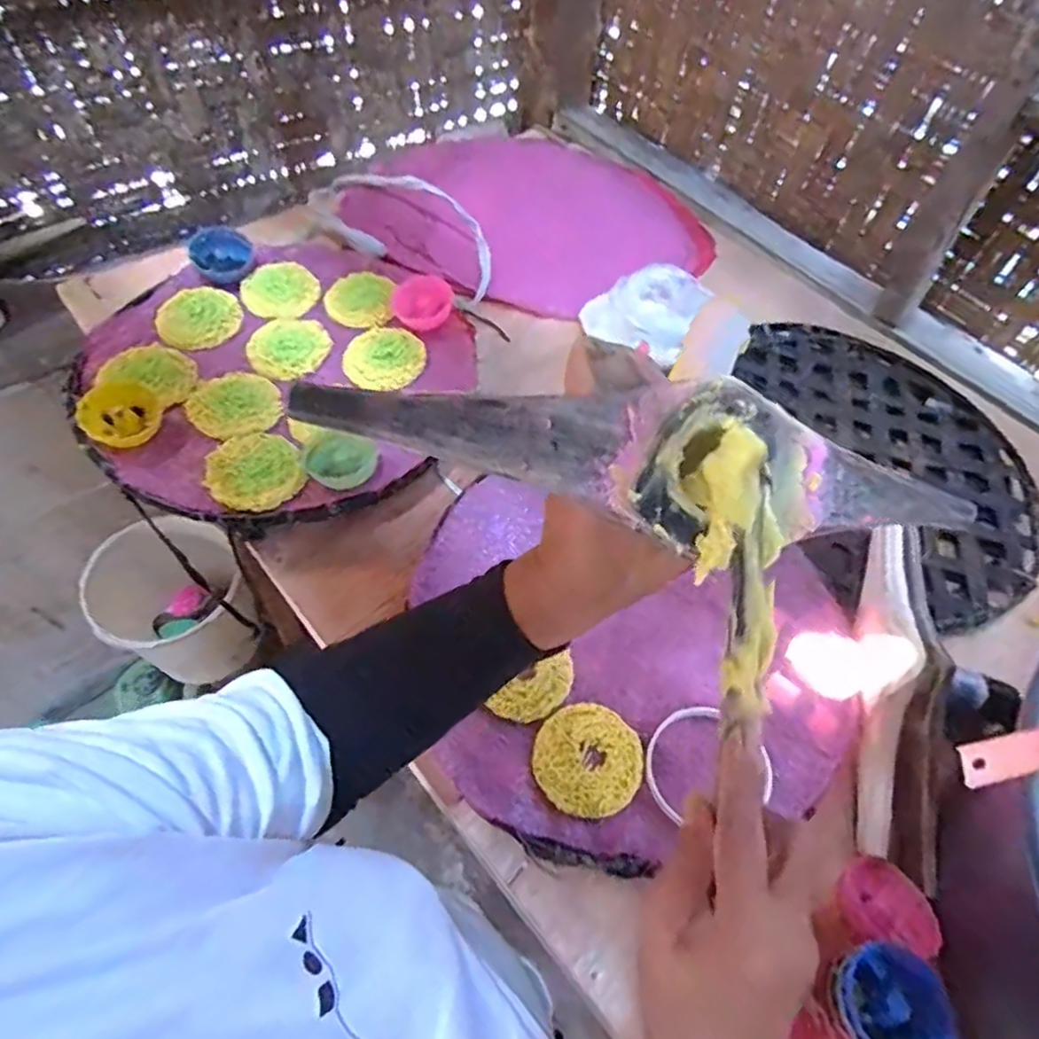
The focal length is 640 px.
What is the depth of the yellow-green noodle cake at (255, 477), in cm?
53.6
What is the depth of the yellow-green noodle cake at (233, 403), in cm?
58.1
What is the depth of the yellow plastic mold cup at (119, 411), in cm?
55.3
